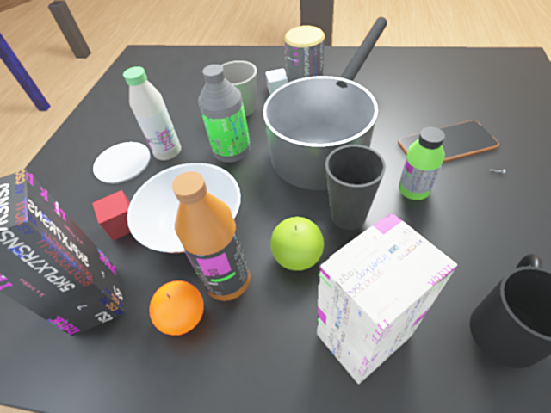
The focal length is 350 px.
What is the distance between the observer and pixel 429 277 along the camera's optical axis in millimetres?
272

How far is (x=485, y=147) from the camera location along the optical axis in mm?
574

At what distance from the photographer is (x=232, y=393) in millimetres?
386

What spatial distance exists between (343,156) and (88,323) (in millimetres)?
388

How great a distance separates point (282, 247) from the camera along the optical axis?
434 millimetres

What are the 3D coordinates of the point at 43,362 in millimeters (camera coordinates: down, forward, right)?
(188, 424, -279)

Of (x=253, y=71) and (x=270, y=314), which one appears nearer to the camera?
(x=270, y=314)

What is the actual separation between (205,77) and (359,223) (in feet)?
1.00

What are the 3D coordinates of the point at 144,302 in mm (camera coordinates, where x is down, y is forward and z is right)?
(126, 462, -172)

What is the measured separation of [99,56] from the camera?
221.8cm

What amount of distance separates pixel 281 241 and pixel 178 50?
2.190 ft

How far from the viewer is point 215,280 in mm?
411

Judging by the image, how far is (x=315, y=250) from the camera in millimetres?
436

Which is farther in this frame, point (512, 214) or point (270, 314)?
point (512, 214)

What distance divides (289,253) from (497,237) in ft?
0.95

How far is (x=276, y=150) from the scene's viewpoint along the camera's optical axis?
1.756ft

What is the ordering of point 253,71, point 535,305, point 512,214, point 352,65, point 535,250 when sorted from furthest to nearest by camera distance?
point 253,71 → point 352,65 → point 512,214 → point 535,250 → point 535,305

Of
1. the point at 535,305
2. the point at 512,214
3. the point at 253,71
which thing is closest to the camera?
the point at 535,305

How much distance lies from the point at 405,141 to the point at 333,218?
208mm

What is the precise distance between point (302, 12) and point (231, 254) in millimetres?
1589

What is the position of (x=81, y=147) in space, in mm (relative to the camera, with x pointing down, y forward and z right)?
(-112, 673, -370)

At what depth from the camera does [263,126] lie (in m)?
0.67
